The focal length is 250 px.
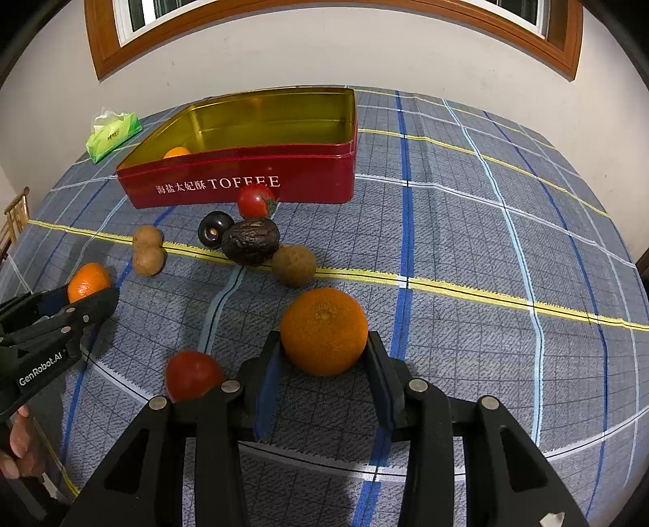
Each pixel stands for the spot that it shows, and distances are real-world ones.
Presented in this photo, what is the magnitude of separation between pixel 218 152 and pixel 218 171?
1.7 cm

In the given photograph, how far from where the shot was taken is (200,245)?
171 millimetres

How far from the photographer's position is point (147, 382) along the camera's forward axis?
115 mm

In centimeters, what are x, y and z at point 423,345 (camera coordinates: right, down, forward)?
(5.6, 3.9, 12.7)

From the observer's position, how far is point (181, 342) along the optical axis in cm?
13.0

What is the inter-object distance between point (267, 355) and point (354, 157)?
14.2cm

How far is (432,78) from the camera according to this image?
0.442 m

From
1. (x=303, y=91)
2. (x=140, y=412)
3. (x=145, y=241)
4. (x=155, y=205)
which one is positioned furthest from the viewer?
(x=303, y=91)

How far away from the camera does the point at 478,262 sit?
0.157m

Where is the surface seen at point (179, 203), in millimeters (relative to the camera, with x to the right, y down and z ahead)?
(-135, -68, 201)

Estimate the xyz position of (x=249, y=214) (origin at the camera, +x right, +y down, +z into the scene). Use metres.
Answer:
(-0.053, -0.044, 0.171)

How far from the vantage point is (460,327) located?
0.131 meters

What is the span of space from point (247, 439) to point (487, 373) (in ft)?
0.425

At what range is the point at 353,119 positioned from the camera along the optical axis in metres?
0.180

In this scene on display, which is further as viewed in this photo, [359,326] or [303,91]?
[303,91]

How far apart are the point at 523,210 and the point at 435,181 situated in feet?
0.351

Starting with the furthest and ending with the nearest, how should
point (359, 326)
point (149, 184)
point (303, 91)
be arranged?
point (303, 91), point (149, 184), point (359, 326)

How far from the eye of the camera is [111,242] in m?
0.183

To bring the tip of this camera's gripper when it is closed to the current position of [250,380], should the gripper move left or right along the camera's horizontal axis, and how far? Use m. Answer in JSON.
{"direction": "left", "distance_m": 0.027}

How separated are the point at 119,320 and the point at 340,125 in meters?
0.317

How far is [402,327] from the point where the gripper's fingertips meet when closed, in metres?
0.045

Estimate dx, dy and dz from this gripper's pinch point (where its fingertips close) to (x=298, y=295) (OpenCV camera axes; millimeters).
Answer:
(-16, -25, 18)

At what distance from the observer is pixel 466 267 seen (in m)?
0.155

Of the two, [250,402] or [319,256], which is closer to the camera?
[250,402]

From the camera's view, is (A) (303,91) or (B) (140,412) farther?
(A) (303,91)

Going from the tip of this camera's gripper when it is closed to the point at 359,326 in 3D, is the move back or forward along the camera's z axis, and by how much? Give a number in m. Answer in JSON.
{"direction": "back", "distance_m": 0.023}

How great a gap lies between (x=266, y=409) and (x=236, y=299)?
3.31 inches
